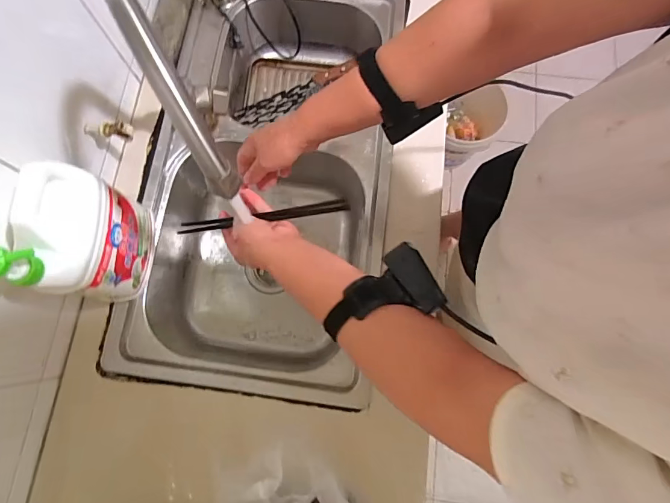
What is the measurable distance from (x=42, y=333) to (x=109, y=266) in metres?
0.15

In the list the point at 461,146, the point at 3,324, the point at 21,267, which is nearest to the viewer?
the point at 21,267

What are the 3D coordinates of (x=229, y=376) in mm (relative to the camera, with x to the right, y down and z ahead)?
(-156, 179, 616)

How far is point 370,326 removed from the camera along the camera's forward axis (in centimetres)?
38.8

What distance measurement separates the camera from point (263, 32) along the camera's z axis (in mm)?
795

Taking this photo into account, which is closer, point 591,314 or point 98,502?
point 591,314

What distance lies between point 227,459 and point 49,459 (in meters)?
0.29

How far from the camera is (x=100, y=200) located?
1.566 ft

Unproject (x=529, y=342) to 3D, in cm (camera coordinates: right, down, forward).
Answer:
(12.6, 5.8, 28.5)

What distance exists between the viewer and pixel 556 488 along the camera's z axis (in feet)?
0.76

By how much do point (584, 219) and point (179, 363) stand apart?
55.5 centimetres

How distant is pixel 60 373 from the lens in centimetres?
59.8

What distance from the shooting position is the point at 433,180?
68.4cm

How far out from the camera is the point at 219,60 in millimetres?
732

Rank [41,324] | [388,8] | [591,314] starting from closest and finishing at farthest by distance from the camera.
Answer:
[591,314] < [41,324] < [388,8]

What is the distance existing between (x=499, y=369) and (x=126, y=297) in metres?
0.49

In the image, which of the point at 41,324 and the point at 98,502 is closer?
the point at 41,324

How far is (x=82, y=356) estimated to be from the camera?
0.69 m

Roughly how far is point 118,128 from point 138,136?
4.53 inches

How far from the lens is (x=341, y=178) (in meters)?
0.81

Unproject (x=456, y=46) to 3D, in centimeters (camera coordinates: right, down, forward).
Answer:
(10.5, -18.0, 35.5)

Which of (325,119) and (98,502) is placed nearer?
(325,119)

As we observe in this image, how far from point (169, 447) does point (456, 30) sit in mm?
722
